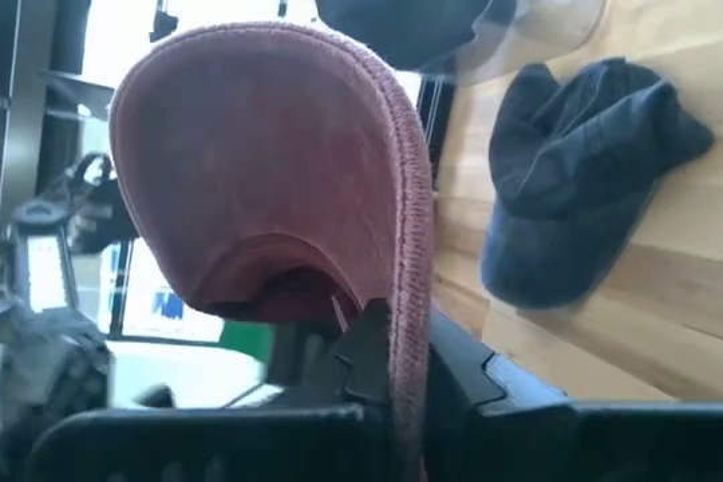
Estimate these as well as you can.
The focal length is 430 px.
The brim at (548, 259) doesn't move. Which direction in the frame, up or down, does the hat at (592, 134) have to travel to reach it? Format: JSON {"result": "down"}
Does the hat measure under 50 centimetres across? Format: JSON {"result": true}
Determine whether the hat must move left or right to become horizontally centred in the image. Format: JSON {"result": "left"}
